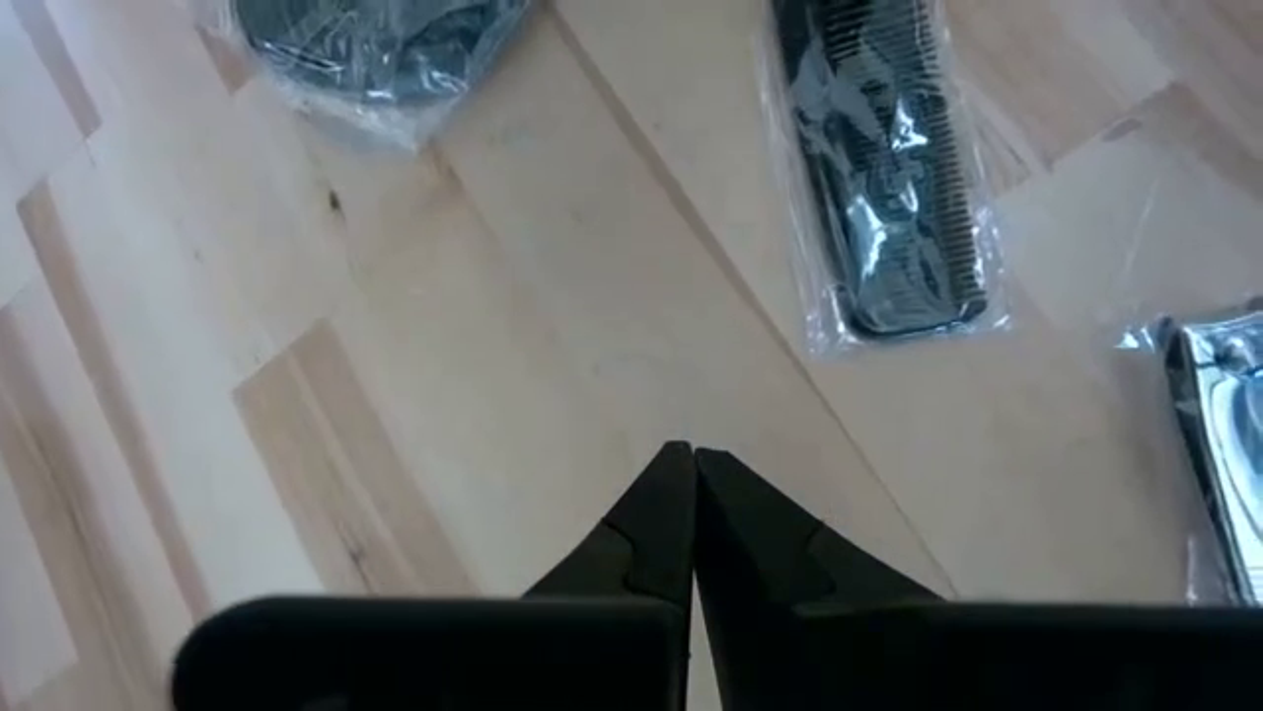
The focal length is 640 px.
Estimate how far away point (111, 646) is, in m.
0.184
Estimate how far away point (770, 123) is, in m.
0.140
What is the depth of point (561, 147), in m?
0.154
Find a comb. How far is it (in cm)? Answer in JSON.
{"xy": [879, 147], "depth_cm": 13.3}
